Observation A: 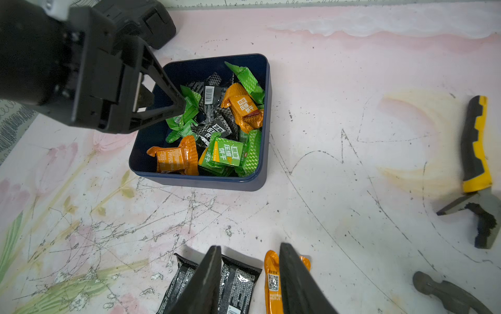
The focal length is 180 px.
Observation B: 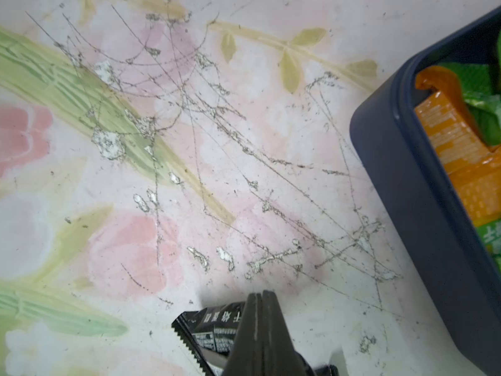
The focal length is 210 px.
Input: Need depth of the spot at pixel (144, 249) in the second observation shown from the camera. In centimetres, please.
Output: 16 centimeters.
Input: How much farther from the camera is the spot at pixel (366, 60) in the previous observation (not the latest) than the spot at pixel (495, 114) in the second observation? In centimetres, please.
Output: 18 centimeters.
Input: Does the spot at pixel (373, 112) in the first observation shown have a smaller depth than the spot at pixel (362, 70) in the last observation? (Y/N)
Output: N.
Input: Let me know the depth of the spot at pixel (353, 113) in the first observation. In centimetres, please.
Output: 27 centimeters.
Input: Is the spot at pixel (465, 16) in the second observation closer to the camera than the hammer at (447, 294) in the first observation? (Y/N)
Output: Y.
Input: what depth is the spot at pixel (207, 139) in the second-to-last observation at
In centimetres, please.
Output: 25 centimeters.
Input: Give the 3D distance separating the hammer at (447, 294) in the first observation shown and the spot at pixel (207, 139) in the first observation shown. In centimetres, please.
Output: 30 centimeters.
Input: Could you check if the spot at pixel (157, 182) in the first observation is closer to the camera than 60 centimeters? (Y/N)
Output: Y.
